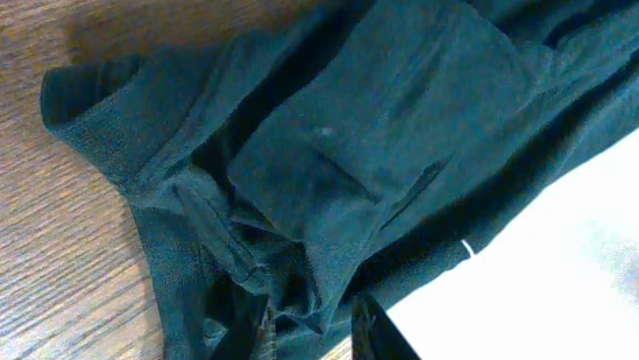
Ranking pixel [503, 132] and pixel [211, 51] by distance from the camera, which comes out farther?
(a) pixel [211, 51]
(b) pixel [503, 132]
b

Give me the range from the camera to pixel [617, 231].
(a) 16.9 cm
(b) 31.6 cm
b

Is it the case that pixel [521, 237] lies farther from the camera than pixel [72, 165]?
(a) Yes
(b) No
a

